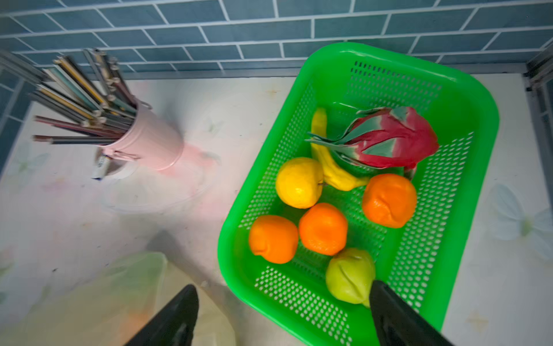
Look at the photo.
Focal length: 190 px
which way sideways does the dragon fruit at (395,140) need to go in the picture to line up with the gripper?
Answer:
Left
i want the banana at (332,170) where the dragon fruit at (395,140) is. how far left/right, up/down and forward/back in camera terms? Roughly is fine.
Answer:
0.07 m right, 0.04 m up, 0.05 m back
